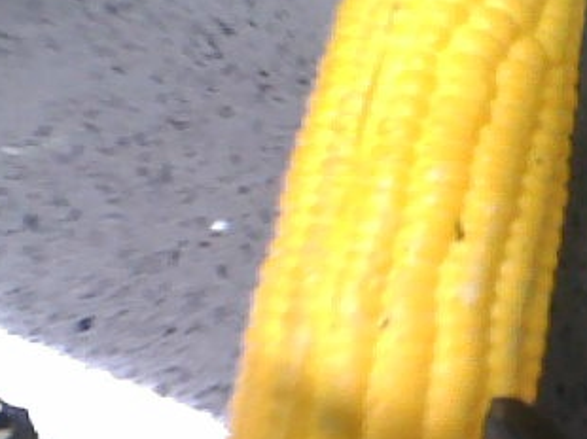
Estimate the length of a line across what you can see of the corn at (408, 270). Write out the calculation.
Actual size ≈ 4.9 cm
Opposite edges: (271, 245), (550, 296)
Size in the image = √((550 - 271)² + (296 - 245)²) = 284 px
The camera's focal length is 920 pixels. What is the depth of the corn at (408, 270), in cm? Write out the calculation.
Distance from the camera = focal length · actual size / size in the image = 920 · 4.9 / 284 = 15.9 cm
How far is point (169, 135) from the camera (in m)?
0.213
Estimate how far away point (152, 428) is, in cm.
20.3
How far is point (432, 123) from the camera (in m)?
0.156
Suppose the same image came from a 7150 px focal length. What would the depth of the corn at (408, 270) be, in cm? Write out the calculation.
Distance from the camera = focal length · actual size / size in the image = 7150 · 4.9 / 284 = 123.4 cm
